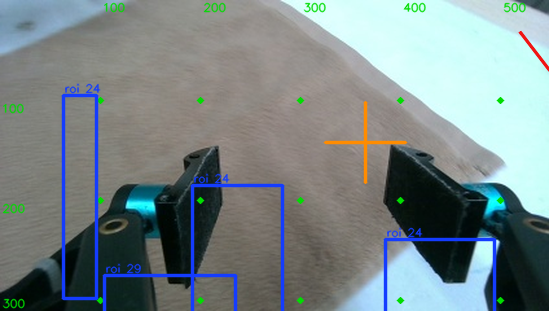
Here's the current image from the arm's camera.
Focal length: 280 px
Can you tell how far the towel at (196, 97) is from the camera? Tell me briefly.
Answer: Maybe 21.8 cm.
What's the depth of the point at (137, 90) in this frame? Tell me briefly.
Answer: I'd say 22.9 cm.
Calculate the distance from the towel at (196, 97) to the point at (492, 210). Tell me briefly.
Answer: 19.6 cm or so.
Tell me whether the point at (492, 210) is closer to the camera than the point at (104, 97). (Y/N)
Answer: Y
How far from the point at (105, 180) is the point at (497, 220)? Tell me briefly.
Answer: Somewhere around 20.4 cm.
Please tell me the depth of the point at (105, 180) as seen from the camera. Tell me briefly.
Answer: The point at (105, 180) sits about 18.6 cm away.
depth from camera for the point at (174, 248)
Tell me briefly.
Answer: 6.9 cm from the camera.
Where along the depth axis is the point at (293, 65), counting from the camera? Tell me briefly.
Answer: Somewhere near 22.7 cm.
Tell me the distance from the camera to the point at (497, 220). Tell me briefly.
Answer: That's 7.0 cm.
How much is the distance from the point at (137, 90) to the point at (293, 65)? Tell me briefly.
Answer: 12.8 cm or so.
